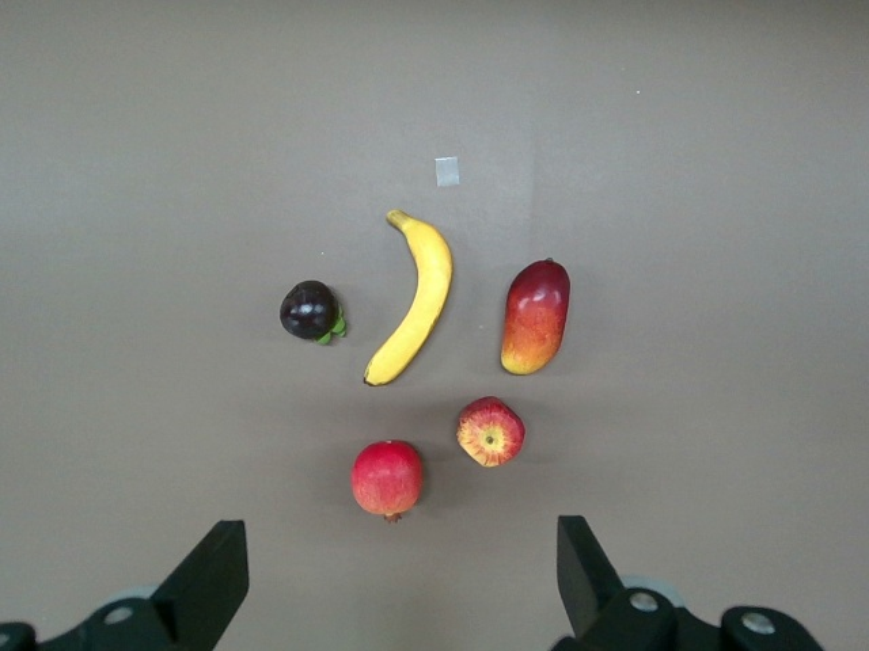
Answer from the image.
Question: Coming at the apple from the side nearest the gripper: is that from the left or right in the image?
Answer: left

Question: If the items were numbered upward starting from the bottom of the picture, which of the banana or the apple gets the larger number?
Answer: the banana

